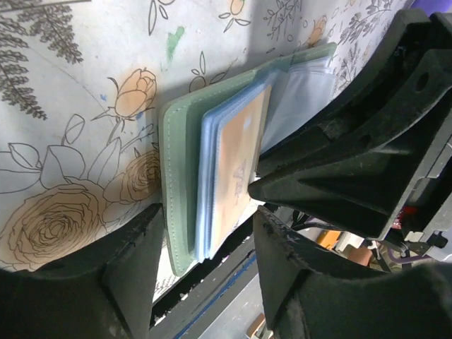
Question: I want to know the distance between the gripper fingertips and the cloth @ (46, 75).
Answer: approximately 9.2 centimeters

Question: How far must I translate sideways so my jaws align with the green cover @ (183, 111)?
Answer: 0.9 centimeters to the left

Question: What's the forward offset of the green cover @ (183, 111) from the fingertips along the tool axis?
Answer: approximately 1.5 centimeters

